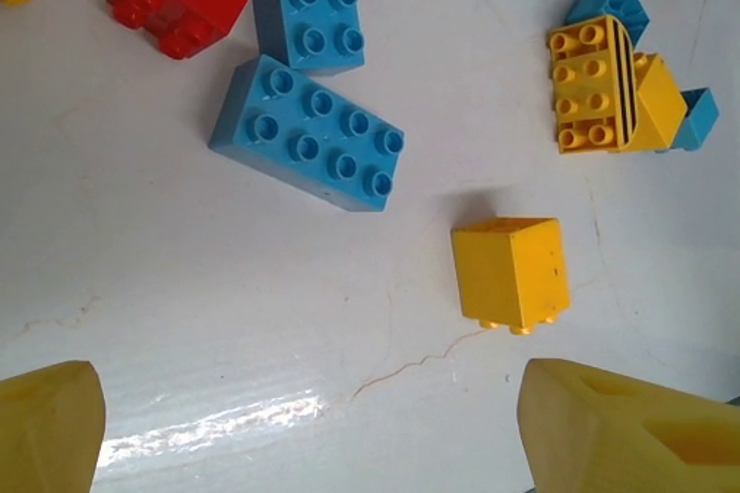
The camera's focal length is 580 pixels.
- Hauling the blue lego at <309, 130> over to the yellow lego at <509, 272>, which side of the blue lego at <309, 130> is the trailing side, right or left?
Options: left | right
- left
- Reading this photo left to right like a line of text, which comes first, the blue lego at <309, 130> or the yellow lego at <509, 272>?
Options: the blue lego | the yellow lego
- the blue lego
